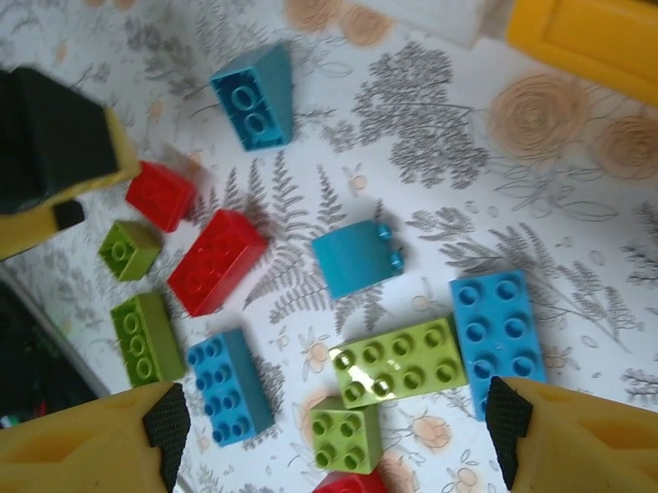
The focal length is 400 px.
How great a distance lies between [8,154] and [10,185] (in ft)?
0.048

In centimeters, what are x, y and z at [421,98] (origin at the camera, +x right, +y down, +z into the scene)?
(4.6, -7.7, 20.8)

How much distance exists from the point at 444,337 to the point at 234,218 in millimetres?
138

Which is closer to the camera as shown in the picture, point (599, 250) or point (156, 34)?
point (599, 250)

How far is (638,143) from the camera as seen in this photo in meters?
0.167

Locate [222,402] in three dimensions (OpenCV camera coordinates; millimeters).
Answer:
(-64, 92, 235)

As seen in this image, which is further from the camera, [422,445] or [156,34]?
[156,34]

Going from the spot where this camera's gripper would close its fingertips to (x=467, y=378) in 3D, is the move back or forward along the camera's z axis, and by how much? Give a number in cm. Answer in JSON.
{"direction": "forward", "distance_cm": 8.8}

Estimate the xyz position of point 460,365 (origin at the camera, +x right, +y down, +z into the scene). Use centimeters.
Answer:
(5.8, 5.4, 18.0)

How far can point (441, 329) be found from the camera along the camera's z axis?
0.603ft

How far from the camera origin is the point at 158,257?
0.293m

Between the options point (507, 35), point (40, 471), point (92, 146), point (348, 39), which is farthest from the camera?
point (348, 39)

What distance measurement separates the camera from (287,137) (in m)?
0.236

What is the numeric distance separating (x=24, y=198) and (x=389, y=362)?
0.574ft

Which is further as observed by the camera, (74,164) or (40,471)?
(74,164)

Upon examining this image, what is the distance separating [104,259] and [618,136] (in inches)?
12.36

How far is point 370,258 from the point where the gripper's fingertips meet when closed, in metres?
0.108

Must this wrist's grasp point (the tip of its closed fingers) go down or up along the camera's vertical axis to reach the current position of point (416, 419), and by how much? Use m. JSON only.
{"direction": "down", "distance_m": 0.055}

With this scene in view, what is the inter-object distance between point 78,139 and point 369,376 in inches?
7.01

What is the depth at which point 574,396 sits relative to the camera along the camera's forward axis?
7.7 cm

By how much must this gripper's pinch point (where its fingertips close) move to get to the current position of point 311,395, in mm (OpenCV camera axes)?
(-14, 52, 142)

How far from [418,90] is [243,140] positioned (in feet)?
0.350

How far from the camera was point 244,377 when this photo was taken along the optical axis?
0.242 metres

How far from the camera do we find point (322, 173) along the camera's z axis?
0.767ft

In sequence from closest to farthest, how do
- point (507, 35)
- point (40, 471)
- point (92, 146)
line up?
point (40, 471), point (507, 35), point (92, 146)

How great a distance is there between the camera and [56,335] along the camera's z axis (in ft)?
1.143

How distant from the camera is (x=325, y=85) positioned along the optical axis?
0.766ft
